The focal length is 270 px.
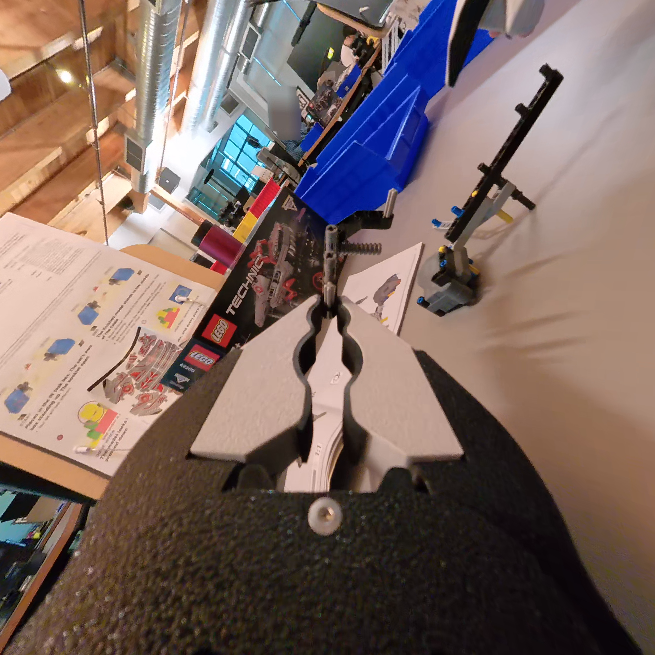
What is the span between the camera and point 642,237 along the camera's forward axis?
14.4cm

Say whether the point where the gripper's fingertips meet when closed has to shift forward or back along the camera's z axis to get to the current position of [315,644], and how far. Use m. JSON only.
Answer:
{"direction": "back", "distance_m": 0.116}

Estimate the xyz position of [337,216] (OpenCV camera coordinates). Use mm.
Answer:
(19, -205, 508)

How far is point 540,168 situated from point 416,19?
1.069 m

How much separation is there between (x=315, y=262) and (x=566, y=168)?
0.288 meters

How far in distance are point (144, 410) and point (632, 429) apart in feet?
1.466

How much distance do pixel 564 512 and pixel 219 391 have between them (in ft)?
0.484

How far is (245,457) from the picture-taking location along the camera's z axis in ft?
0.208

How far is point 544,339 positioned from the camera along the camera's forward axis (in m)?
0.156

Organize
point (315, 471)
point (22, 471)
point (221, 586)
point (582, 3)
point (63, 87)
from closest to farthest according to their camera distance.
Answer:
point (221, 586)
point (315, 471)
point (582, 3)
point (22, 471)
point (63, 87)

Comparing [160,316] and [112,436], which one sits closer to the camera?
[112,436]

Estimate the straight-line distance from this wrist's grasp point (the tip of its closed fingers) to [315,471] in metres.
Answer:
0.138

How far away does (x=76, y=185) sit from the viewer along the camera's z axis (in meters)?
4.469

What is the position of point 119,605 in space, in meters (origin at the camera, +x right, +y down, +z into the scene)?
(-0.030, 0.041, 0.040)

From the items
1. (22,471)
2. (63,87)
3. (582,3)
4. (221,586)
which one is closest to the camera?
(221,586)

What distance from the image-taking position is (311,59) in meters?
4.830

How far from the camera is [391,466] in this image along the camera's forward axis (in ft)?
0.200

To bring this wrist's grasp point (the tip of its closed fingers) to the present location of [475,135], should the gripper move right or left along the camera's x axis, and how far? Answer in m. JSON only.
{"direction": "right", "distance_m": 0.181}

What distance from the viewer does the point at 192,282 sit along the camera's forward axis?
45.3 cm

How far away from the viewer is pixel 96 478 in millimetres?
336

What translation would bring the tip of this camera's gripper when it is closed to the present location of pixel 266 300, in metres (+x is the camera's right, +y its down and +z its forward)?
(-0.079, -0.021, 0.205)

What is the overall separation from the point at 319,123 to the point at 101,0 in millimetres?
2711

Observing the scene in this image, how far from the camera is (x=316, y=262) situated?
416mm

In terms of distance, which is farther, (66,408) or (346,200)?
(346,200)

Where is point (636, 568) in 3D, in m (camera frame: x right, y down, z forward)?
(0.107, 0.083, 0.095)
